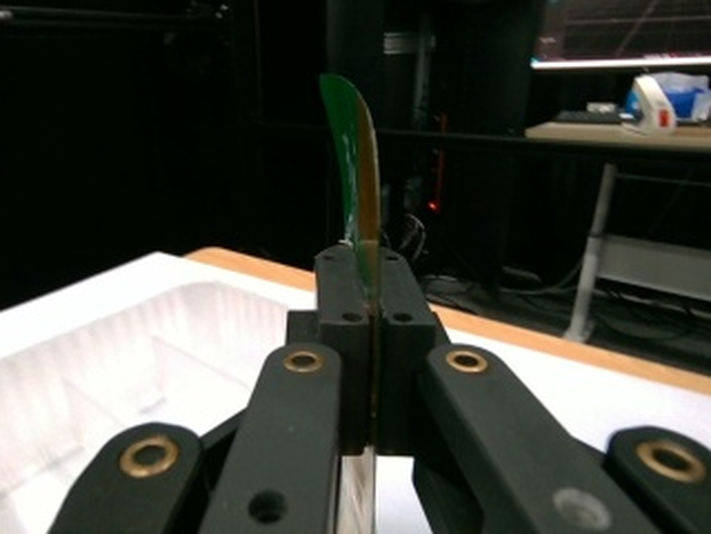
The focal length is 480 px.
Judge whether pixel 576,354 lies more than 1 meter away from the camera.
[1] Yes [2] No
2

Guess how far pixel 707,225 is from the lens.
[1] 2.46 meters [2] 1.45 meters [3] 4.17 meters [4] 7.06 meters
2

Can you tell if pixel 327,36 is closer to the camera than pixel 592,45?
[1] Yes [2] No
1

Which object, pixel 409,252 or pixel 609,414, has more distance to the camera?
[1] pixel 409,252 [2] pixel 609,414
1

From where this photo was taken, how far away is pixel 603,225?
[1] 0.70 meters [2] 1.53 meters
2

